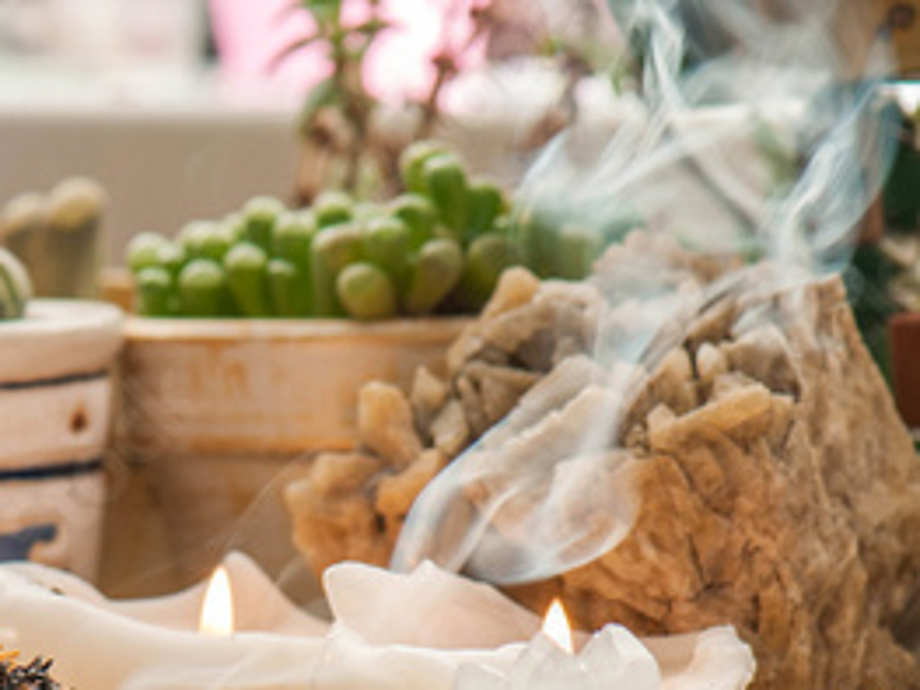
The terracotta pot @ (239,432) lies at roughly 80.9 cm from the camera.
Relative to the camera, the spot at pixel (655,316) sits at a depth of 72.7 cm.
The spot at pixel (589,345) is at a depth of 73.1 cm.
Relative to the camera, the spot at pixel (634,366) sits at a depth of 71.8 cm.
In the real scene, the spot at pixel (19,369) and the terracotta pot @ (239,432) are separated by 5.9 cm, point to point.
